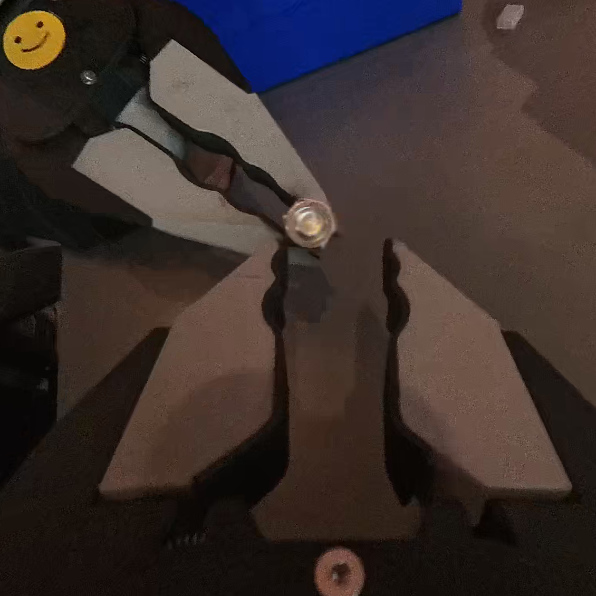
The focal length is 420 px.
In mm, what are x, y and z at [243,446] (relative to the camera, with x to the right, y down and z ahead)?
(-8, 23, 71)

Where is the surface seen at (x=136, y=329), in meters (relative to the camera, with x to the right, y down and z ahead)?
(-0.102, 0.018, 0.286)

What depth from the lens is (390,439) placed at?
0.08 m

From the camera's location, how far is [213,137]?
168 millimetres

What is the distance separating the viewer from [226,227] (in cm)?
16.1

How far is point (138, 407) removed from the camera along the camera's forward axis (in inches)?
3.11

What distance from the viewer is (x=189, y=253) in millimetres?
296

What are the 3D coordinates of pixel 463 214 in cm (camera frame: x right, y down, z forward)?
(9.0, -4.6, 21.9)

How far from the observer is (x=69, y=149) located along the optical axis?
17.4 cm

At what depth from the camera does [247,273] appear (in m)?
0.12

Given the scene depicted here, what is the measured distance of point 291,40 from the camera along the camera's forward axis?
293mm

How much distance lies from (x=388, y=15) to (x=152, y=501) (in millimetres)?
321

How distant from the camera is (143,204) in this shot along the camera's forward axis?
0.17 meters

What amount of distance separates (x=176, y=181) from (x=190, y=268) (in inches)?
5.08
